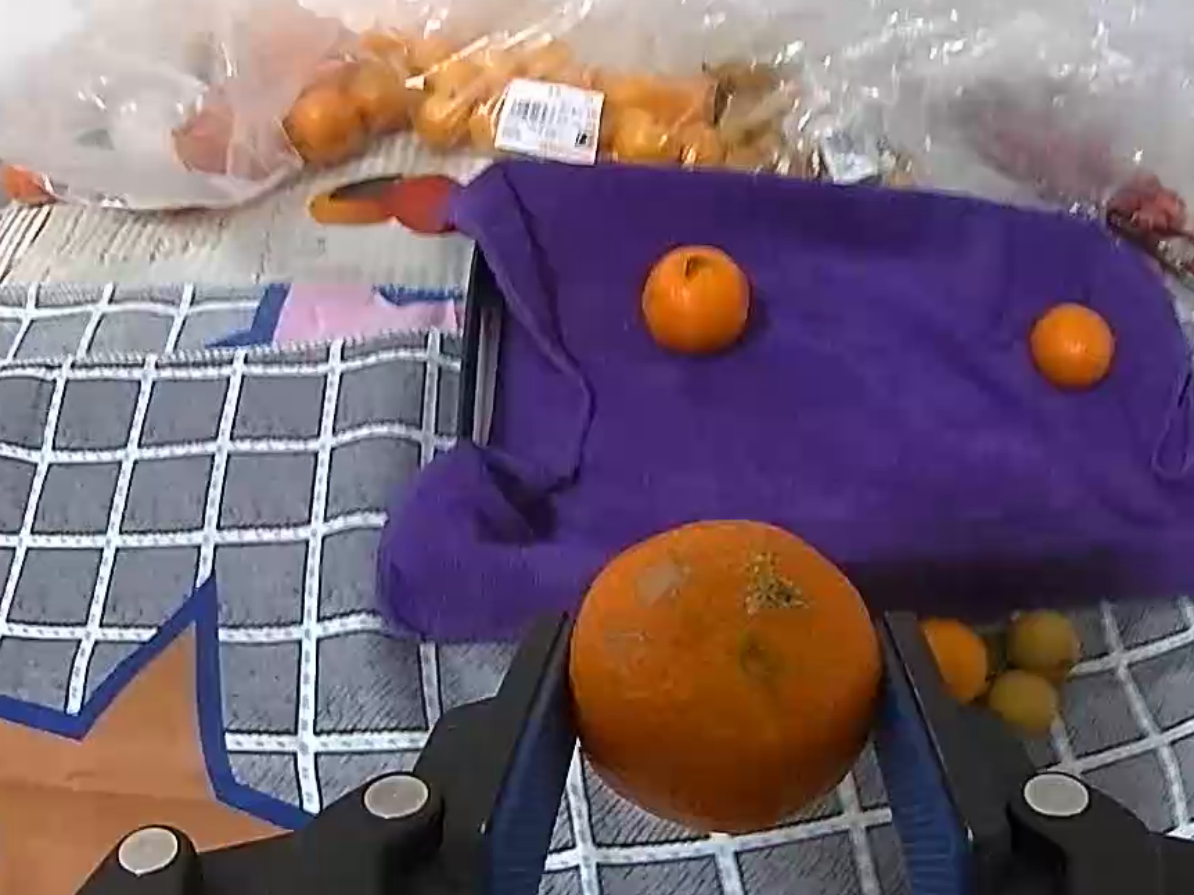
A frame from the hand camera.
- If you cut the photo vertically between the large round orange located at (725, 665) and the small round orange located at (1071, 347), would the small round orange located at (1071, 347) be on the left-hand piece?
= no
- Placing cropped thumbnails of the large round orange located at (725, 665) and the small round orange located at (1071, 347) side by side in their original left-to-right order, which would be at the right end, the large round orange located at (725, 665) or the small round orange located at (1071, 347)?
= the small round orange
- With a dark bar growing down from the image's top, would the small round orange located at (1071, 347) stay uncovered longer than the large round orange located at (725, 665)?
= no
